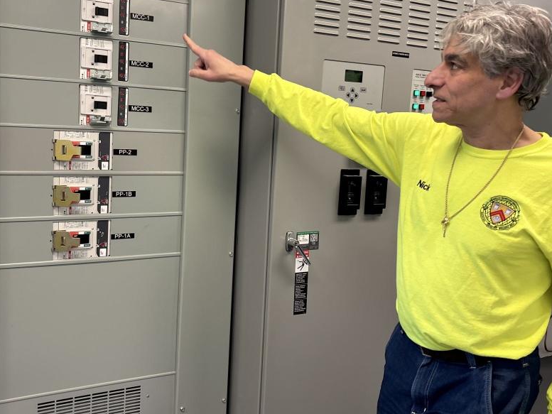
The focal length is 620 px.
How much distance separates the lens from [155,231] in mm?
2175

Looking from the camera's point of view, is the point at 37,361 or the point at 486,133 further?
the point at 37,361

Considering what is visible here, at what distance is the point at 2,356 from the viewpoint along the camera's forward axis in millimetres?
1995

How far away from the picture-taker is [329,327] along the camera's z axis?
2.27m

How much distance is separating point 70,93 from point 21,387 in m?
0.98

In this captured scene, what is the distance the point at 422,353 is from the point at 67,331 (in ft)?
3.94

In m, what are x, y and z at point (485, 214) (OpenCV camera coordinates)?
(0.48, 0.02, 1.42)

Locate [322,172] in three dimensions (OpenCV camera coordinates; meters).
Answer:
(0.16, -0.12, 2.17)

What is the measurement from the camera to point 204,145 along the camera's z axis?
218 centimetres

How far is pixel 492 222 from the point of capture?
1.41 m

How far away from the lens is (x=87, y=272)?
2.09 m

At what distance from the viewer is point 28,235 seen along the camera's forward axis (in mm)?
1979

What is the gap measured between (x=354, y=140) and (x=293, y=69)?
380mm

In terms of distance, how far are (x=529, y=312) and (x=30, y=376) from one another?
1.56 m

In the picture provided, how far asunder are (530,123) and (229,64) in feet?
8.75

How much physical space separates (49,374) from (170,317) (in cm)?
45

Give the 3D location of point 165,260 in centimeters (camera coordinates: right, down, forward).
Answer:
(-40, 19, 221)

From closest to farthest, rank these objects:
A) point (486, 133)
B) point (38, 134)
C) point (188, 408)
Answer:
point (486, 133)
point (38, 134)
point (188, 408)

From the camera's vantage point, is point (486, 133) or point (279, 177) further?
point (279, 177)

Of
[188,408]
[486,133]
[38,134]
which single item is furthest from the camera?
[188,408]

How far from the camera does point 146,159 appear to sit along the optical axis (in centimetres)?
212

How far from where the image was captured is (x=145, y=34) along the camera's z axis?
2051 millimetres

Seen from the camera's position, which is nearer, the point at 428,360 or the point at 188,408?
the point at 428,360
